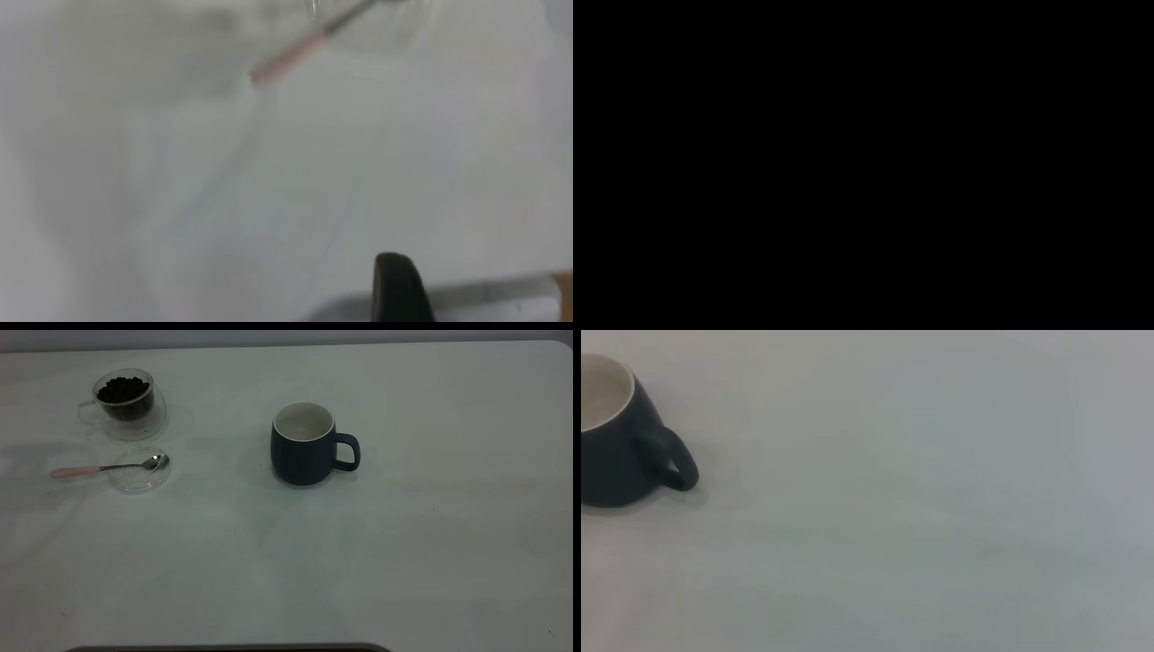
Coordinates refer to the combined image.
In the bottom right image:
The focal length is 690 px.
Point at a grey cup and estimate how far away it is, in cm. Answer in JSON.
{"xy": [598, 434], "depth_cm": 48.7}
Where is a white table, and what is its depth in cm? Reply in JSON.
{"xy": [926, 584], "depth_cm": 53.0}
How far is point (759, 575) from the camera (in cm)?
53.2
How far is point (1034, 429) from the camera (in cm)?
60.4
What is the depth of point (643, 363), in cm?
63.4
